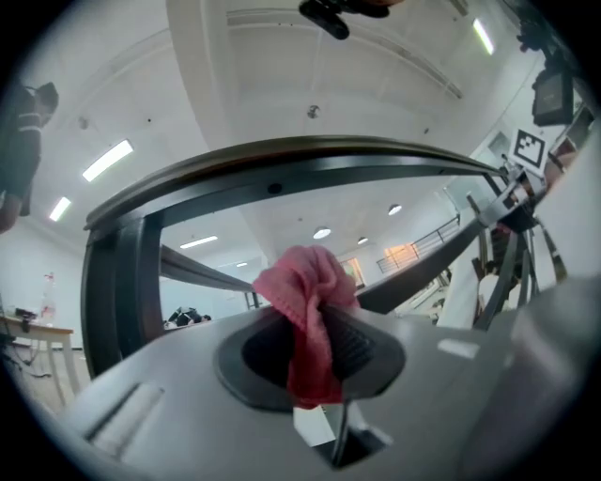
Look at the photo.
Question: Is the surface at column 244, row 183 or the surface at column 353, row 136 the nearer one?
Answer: The surface at column 244, row 183

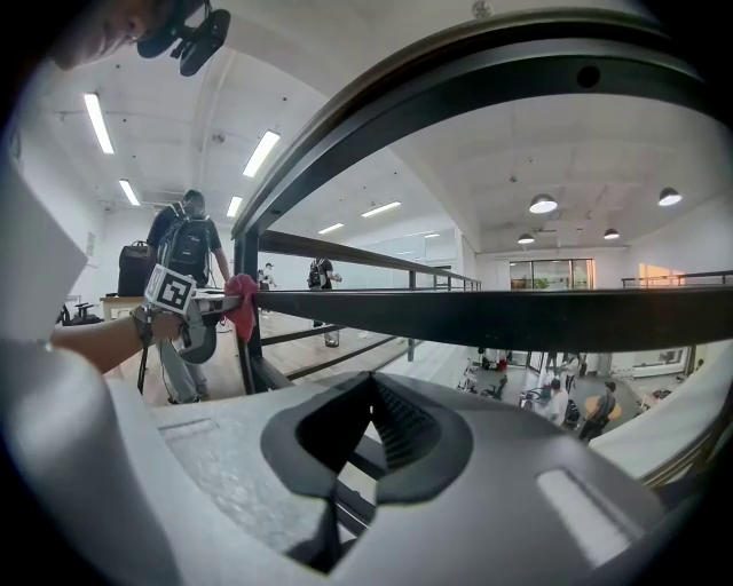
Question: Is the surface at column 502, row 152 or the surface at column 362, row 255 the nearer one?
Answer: The surface at column 362, row 255

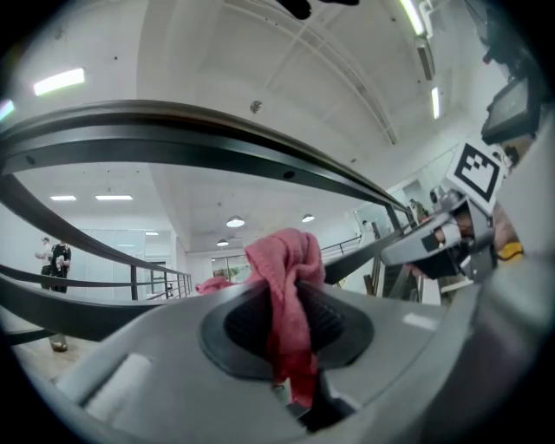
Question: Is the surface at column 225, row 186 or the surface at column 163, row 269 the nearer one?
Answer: The surface at column 163, row 269

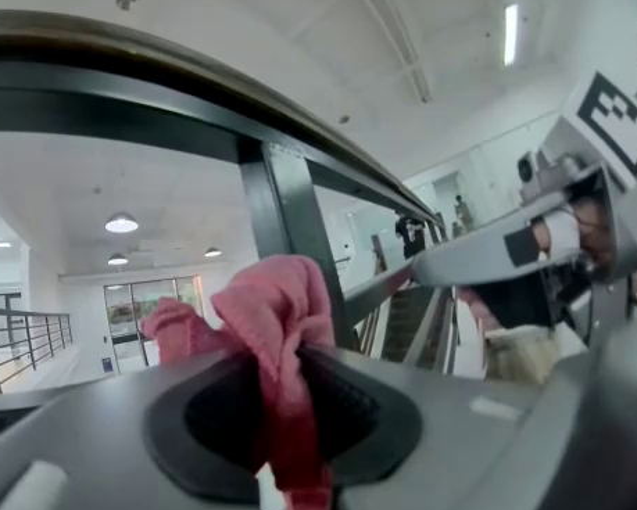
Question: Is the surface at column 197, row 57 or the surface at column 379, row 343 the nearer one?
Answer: The surface at column 197, row 57

